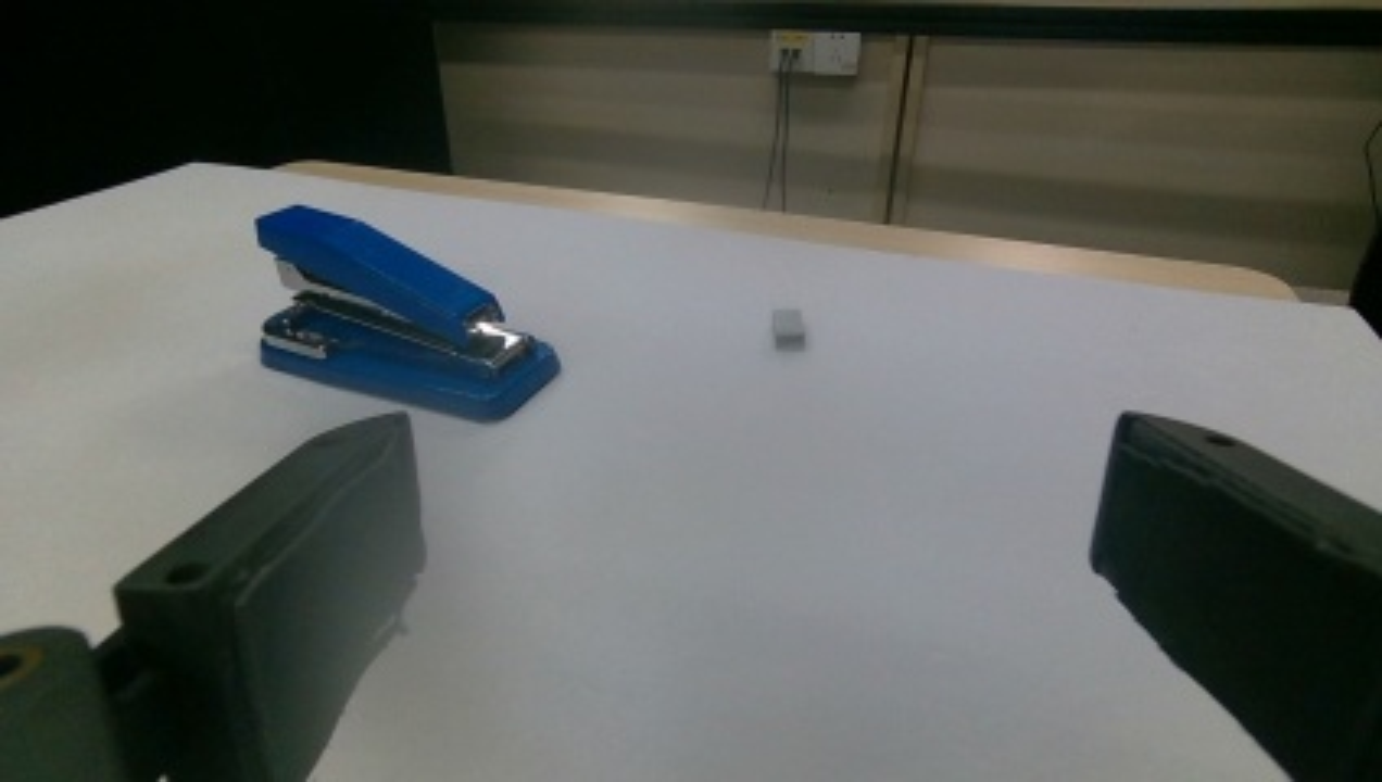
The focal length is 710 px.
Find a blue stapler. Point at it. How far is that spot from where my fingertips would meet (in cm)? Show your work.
Where the fingertips would meet: at (746, 431), depth: about 11.2 cm
Blue stapler: at (389, 330), depth: about 28.8 cm
Forward = object depth - fingertip depth = 28.8 - 11.2 = 17.6 cm
Right of the fingertips: about -13.1 cm
Down from the fingertips: about -3.1 cm
Total distance = sqrt(forward^2 + right^2 + down^2) = sqrt(17.6^2 + (-13.1)^2 + (-3.1)^2) = 22.2 cm
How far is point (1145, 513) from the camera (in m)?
0.079
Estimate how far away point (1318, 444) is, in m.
0.245
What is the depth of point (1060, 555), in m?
0.207
